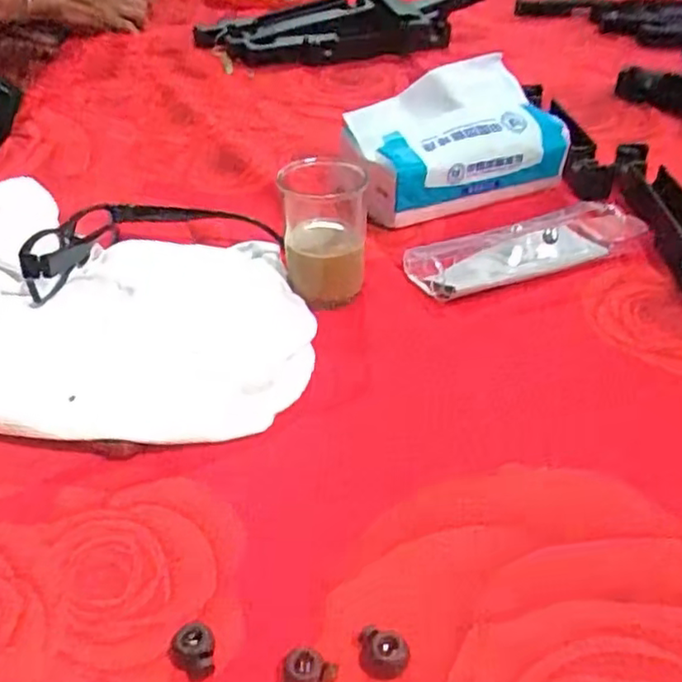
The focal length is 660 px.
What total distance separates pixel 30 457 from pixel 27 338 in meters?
0.069

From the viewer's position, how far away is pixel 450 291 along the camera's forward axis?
0.414m

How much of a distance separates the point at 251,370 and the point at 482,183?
0.819ft

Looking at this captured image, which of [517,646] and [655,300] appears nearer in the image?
[517,646]

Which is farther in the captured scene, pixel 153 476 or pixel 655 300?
pixel 655 300

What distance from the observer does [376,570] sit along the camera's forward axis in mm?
275

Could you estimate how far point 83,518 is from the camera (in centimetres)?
29.5

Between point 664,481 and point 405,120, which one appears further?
point 405,120

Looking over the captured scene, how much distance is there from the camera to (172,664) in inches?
9.72

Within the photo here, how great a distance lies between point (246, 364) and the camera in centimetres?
34.4

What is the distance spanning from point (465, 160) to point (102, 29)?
2.041 feet

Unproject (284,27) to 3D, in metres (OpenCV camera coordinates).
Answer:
(-0.068, -0.377, 0.796)

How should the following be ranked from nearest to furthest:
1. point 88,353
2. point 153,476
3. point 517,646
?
point 517,646, point 153,476, point 88,353

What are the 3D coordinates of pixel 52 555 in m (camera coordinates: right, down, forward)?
(-0.122, 0.091, 0.280)

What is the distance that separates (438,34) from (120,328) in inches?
24.31

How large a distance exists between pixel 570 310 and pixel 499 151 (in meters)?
0.152

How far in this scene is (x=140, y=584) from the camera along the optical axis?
27.0 cm

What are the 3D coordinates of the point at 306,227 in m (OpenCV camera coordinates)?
(-0.022, -0.071, 0.416)

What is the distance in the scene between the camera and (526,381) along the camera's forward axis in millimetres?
356

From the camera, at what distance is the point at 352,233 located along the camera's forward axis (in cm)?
41.5

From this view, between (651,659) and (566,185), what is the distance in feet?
1.199

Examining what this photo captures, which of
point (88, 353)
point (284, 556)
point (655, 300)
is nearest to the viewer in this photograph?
point (284, 556)

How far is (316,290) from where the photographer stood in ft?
1.360
